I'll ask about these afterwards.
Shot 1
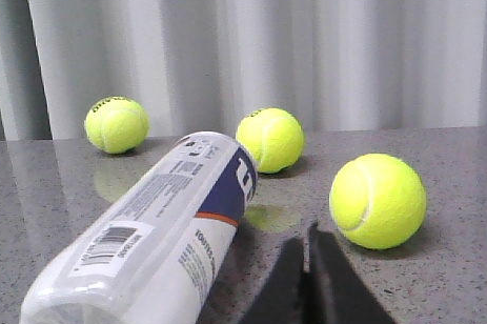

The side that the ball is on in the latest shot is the right.
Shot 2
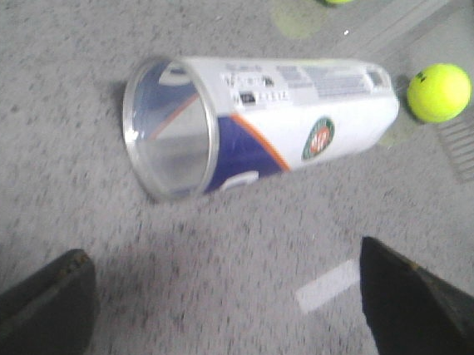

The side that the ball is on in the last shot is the right.
